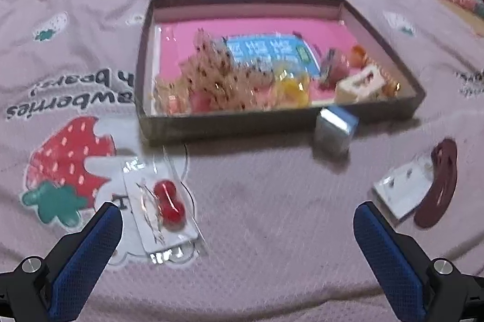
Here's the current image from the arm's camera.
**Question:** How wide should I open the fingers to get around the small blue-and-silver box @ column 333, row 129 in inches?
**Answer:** 1.3

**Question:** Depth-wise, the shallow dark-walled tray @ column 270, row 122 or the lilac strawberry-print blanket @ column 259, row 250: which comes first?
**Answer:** lilac strawberry-print blanket

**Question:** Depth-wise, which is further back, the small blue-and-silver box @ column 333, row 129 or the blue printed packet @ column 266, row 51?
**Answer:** blue printed packet

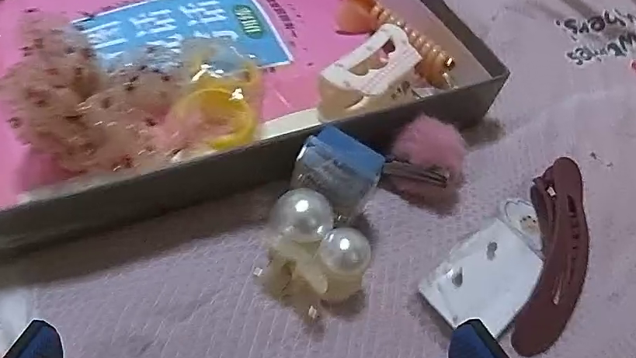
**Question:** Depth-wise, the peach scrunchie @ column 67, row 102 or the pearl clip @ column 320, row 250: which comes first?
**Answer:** pearl clip

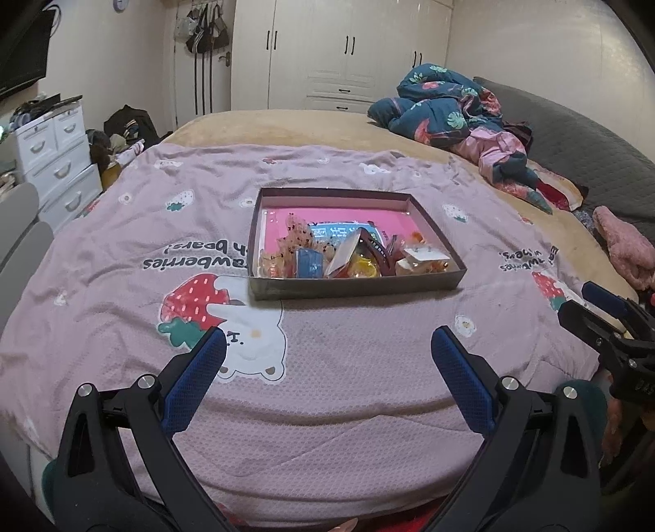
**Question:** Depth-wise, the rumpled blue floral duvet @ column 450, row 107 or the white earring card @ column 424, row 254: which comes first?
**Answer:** white earring card

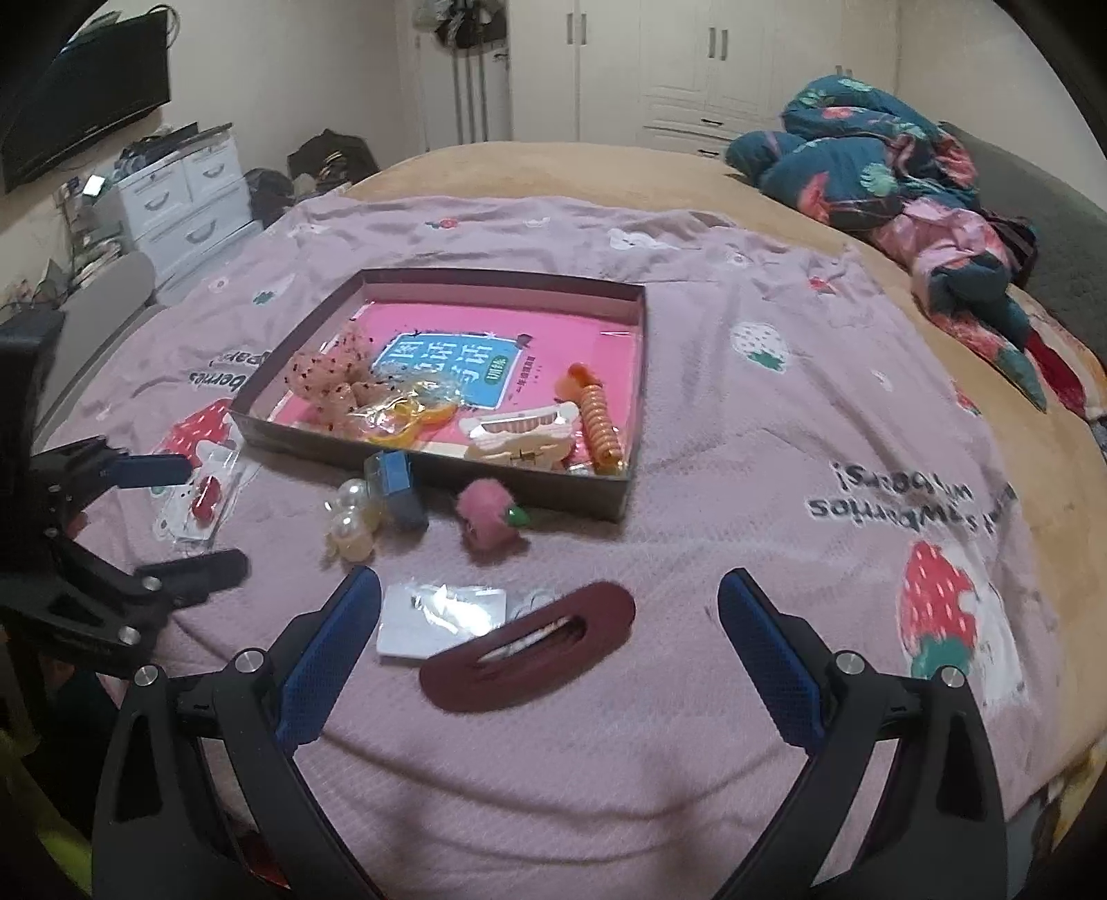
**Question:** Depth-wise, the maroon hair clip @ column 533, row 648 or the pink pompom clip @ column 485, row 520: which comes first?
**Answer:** maroon hair clip

